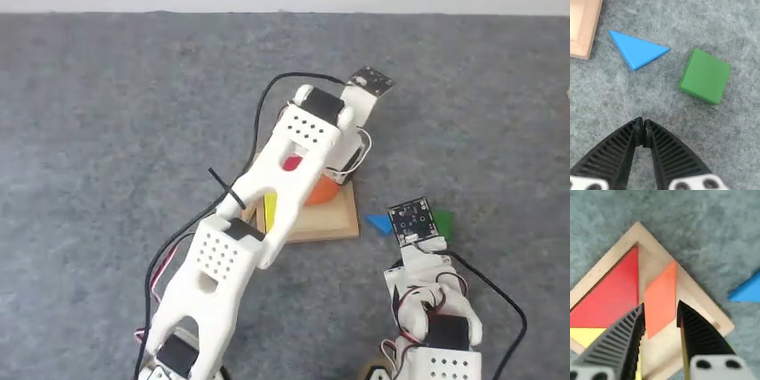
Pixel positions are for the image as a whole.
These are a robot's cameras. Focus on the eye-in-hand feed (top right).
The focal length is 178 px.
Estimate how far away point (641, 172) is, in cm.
13.3
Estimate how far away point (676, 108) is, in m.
0.14
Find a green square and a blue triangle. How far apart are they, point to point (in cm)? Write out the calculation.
Green square: at (705, 75), depth: about 14.3 cm
Blue triangle: at (637, 51), depth: about 13.5 cm
Offset in the image plane: about 5.6 cm
Depth offset = 14.3 - 13.5 = 0.8 cm
Straight-line distance = sqrt(offset in the image plane^2 + depth offset^2) = sqrt(5.6^2 + 0.8^2) = 5.7 cm
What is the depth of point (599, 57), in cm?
13.8
